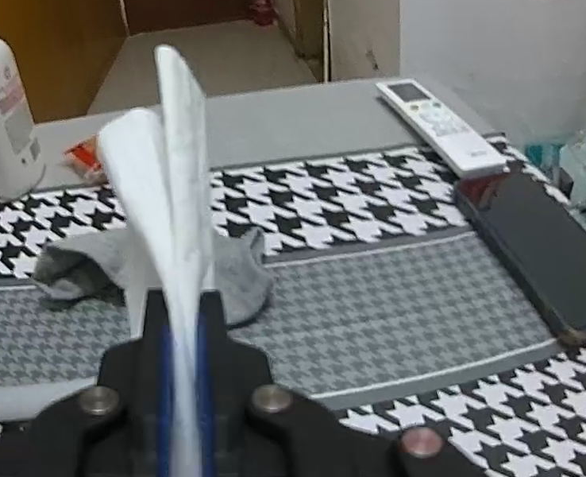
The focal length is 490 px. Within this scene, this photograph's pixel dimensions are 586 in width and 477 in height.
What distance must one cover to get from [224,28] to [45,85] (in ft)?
6.725

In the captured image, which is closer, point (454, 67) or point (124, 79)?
point (454, 67)

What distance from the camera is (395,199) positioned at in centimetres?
37.7

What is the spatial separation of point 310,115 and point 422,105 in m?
0.118

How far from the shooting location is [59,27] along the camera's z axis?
195.5 cm

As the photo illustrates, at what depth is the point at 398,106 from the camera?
47.3cm

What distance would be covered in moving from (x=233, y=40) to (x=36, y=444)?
11.316 ft

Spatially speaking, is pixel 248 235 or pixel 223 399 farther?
pixel 248 235

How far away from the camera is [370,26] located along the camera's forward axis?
4.938 feet

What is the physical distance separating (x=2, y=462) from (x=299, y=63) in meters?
2.921

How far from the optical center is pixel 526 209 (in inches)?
13.36

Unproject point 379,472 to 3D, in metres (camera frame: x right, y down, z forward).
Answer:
(0.016, 0.038, 0.073)

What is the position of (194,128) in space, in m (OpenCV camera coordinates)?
(-0.028, -0.031, 0.134)

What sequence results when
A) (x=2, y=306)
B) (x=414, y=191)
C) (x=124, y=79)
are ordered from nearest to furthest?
1. (x=2, y=306)
2. (x=414, y=191)
3. (x=124, y=79)

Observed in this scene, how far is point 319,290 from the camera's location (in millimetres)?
304

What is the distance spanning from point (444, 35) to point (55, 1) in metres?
1.759

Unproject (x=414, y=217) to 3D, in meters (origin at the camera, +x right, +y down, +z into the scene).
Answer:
(0.092, -0.014, 0.360)

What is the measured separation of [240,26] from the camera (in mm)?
3497

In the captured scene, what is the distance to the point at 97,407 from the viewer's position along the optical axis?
0.246 ft

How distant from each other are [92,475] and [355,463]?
42 mm

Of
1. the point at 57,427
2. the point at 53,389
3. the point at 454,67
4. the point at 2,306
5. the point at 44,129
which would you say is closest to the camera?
the point at 57,427

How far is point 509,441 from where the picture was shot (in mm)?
216
